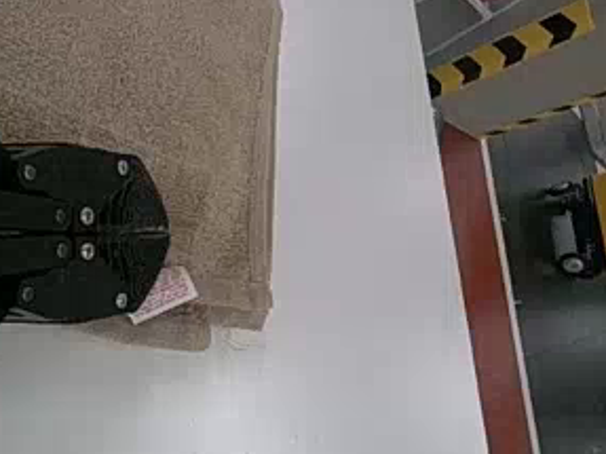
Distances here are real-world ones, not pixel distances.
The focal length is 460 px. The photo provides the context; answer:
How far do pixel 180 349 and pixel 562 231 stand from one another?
4335 mm

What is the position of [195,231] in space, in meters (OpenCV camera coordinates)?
(-0.053, 0.002, 0.228)

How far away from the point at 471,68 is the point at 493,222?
1.127 meters

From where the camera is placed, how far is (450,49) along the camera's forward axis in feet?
6.686

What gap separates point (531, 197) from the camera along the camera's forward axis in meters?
3.492

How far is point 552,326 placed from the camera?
320.8 cm

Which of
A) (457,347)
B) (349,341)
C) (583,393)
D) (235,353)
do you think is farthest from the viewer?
(583,393)

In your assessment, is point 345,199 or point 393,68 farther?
point 393,68

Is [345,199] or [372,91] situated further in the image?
[372,91]

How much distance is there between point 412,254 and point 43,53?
28.4cm

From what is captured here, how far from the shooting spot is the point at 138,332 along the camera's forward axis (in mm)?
199

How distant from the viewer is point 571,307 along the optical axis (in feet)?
11.989

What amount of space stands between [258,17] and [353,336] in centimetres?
21.5

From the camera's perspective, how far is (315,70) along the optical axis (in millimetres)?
335

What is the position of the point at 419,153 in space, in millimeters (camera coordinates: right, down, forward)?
(108, -68, 420)

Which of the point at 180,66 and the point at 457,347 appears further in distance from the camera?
the point at 457,347

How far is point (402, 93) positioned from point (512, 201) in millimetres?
3057

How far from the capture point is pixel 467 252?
244.3 cm

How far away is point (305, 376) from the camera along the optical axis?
26.2 cm

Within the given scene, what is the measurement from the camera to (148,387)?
198mm

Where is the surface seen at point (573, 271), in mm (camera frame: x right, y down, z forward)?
(2102, 344, 3456)

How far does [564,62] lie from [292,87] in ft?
6.931

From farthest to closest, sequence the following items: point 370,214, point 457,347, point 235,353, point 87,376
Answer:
1. point 457,347
2. point 370,214
3. point 235,353
4. point 87,376
